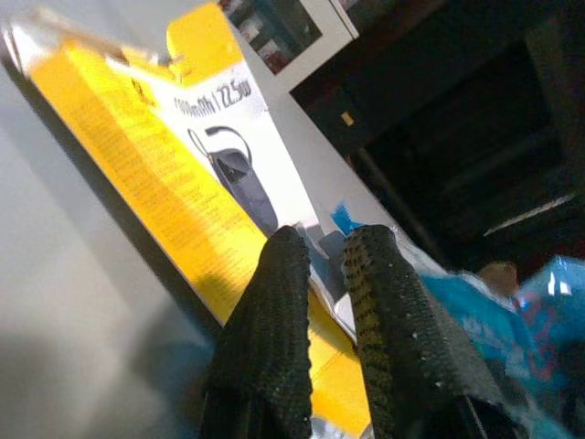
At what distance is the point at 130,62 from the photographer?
15.9cm

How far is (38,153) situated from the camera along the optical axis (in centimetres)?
11.4

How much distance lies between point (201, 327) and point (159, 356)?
0.069ft

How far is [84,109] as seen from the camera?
12.4cm

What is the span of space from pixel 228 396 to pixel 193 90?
0.563ft

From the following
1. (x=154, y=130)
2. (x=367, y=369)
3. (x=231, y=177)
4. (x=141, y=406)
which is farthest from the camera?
(x=231, y=177)

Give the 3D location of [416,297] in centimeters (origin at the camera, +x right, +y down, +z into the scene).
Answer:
(2.3, 1.5, 6.8)

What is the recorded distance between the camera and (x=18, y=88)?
12.2 cm

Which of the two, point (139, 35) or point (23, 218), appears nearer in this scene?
point (23, 218)

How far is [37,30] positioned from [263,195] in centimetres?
11.4

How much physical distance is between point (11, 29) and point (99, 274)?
0.099 m

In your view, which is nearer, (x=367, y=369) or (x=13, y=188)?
(x=367, y=369)

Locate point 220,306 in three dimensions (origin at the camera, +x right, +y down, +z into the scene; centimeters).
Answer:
(-2.5, 3.0, 12.5)

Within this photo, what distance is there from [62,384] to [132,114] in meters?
0.091

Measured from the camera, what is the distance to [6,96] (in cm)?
11.5

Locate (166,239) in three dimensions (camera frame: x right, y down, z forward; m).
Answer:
(-0.043, 0.007, 0.125)

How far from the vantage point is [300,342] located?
63mm

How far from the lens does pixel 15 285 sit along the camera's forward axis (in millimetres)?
87

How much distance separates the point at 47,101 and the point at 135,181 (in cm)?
4.4

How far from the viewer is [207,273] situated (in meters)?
0.126

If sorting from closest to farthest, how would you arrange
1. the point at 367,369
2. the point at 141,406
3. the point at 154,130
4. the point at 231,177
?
the point at 367,369, the point at 141,406, the point at 154,130, the point at 231,177

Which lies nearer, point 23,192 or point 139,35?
point 23,192

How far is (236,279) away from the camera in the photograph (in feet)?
0.425
